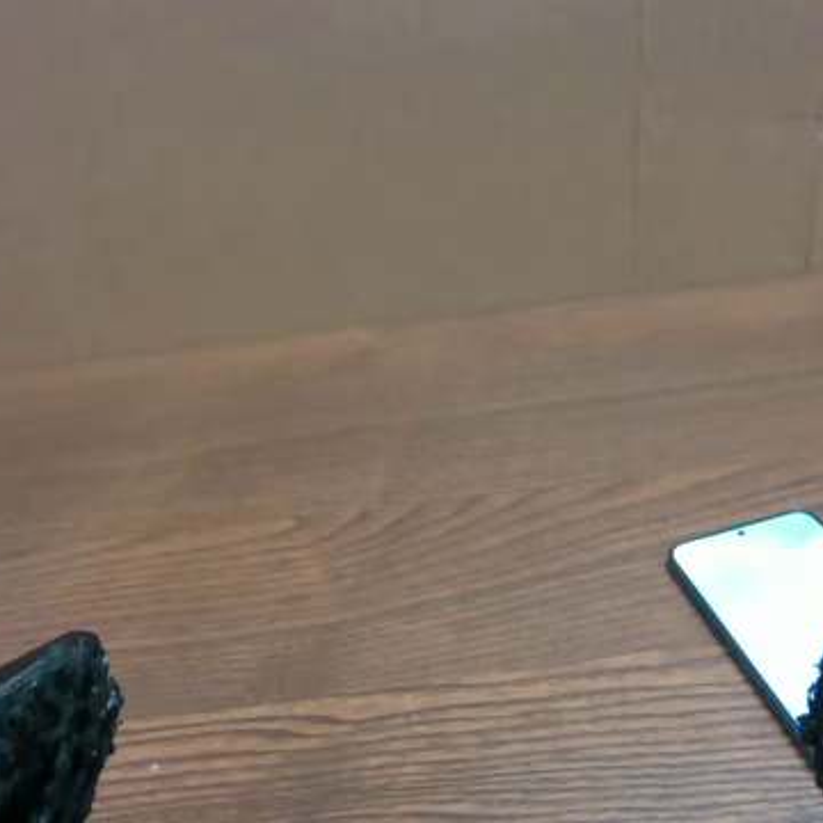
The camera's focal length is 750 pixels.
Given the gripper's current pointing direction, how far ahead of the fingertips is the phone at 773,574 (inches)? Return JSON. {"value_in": 7.2}
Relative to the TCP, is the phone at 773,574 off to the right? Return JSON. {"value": true}
